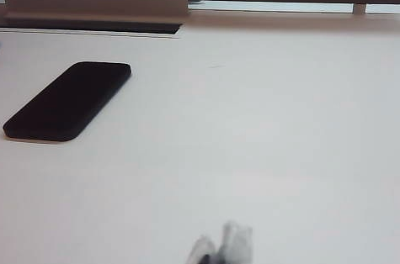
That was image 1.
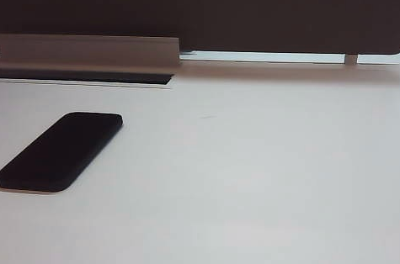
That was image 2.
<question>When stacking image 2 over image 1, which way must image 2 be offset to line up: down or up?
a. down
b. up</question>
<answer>b.</answer>
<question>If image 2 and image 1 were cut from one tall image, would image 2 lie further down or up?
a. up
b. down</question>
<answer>a.</answer>
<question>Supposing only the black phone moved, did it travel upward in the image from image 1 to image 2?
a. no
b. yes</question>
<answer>a.</answer>
